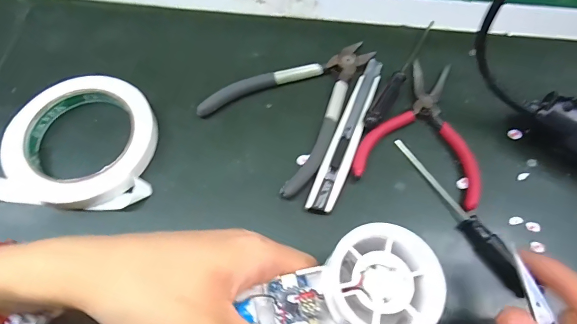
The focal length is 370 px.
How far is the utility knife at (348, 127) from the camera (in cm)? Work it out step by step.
Edges: (379, 62), (316, 211)
Physical size parallel to the image plane: about 12.5 cm
Size in the image = sqrt((379 - 316)^2 + (211 - 62)^2) = 162 px
Distance = focal length * physical size / size in the image = 370 * 12.5 / 162 = 28.5 cm
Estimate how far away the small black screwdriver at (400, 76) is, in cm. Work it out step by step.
Edges: (434, 21), (365, 128)
Physical size parallel to the image plane: about 10.5 cm
Size in the image = sqrt((434 - 365)^2 + (128 - 21)^2) = 127 px
Distance = focal length * physical size / size in the image = 370 * 10.5 / 127 = 30.6 cm
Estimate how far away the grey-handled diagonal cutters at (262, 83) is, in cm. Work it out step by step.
Edges: (197, 114), (375, 52)
Physical size parallel to the image plane: about 15.1 cm
Size in the image = sqrt((375 - 197)^2 + (114 - 52)^2) = 188 px
Distance = focal length * physical size / size in the image = 370 * 15.1 / 188 = 29.7 cm
